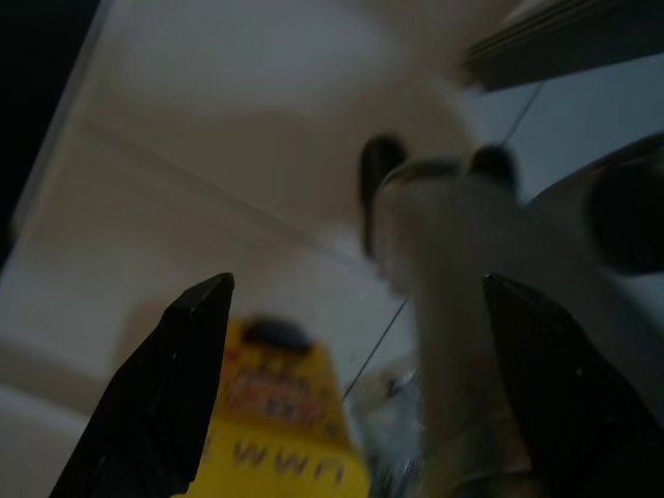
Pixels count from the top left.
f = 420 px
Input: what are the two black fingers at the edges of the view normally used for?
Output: gripping and picking things up
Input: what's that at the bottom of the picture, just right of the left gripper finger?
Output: it's a yellow package with dark lettering and a dark patch at its top.
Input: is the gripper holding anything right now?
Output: it doesn't look like it's gripping anything, the fingers are wide open.
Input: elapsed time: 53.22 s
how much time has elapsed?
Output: 53.22 s
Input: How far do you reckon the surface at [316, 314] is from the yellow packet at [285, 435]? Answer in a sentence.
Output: The Euclidean distance from the surface at [316, 314] to the yellow packet at [285, 435] measures 0.22 metres.
